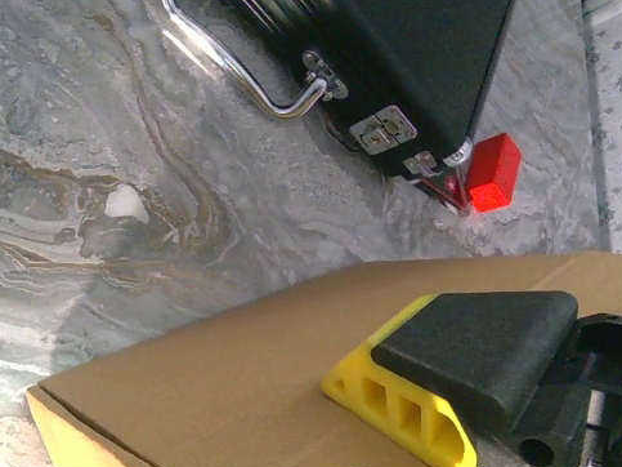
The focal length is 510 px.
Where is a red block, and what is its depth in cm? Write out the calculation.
Location: (497, 156)
Endpoints: (485, 211), (502, 134)
Apparent size = sqrt((502 - 485)^2 + (211 - 134)^2) = 79 px
Actual size ≈ 6.8 cm
Distance = focal length * actual size / apparent size = 510 * 6.8 / 79 = 43.9 cm
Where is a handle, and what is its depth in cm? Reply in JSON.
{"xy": [209, 44], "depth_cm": 27.5}
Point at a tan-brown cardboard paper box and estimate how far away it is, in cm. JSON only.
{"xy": [211, 405], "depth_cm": 16.3}
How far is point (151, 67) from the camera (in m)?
0.261
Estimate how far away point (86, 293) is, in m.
0.230
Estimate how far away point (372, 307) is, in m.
0.230
